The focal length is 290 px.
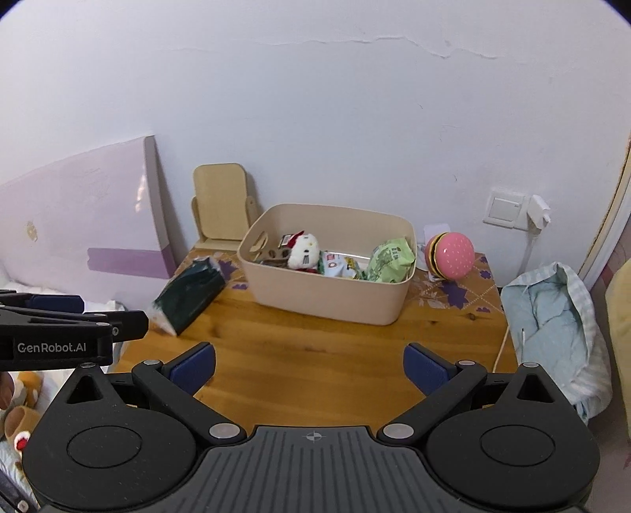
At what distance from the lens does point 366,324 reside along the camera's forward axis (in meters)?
0.501

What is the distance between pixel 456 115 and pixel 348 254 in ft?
1.187

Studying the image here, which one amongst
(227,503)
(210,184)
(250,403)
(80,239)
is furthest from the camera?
(80,239)

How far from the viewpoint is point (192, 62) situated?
0.464 meters

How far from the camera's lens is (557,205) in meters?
0.495

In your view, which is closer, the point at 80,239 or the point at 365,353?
the point at 365,353

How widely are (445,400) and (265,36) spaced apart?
0.623 metres

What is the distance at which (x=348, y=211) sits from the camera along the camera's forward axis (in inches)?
21.85

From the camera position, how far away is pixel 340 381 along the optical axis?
42.3 cm

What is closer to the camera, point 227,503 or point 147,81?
point 227,503

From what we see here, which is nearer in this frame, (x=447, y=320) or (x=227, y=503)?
(x=227, y=503)

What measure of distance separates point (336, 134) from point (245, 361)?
447 millimetres

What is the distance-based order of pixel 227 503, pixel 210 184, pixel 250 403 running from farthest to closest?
pixel 210 184
pixel 250 403
pixel 227 503

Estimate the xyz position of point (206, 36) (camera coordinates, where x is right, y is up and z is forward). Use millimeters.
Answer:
(-220, 478, 426)

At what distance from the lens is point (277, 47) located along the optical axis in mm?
441

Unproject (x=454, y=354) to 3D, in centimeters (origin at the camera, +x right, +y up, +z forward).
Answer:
(23.9, -14.5, 44.1)

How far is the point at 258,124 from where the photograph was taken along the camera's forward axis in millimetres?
543

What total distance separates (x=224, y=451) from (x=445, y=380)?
73 millimetres

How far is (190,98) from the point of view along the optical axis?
20.59 inches

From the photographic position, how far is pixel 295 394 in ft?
1.343

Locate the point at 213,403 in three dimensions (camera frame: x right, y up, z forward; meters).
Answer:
(-0.153, -0.205, 0.397)

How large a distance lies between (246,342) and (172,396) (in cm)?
43.4

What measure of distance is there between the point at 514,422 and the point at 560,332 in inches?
24.94
